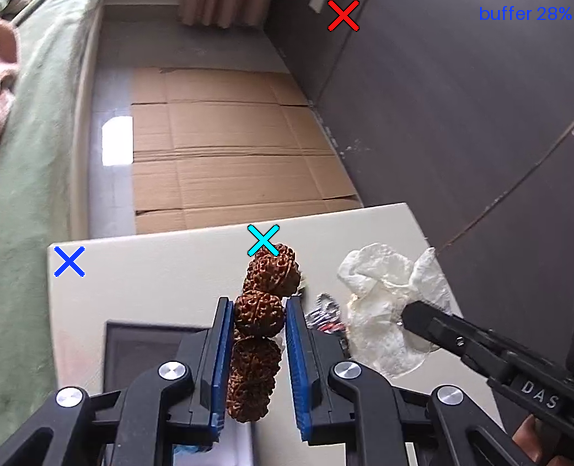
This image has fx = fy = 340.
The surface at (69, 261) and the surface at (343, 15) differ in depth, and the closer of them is the surface at (69, 261).
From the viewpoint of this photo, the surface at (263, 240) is thirty-six centimetres away.
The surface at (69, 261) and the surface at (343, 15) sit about one hundred sixteen centimetres from each other.
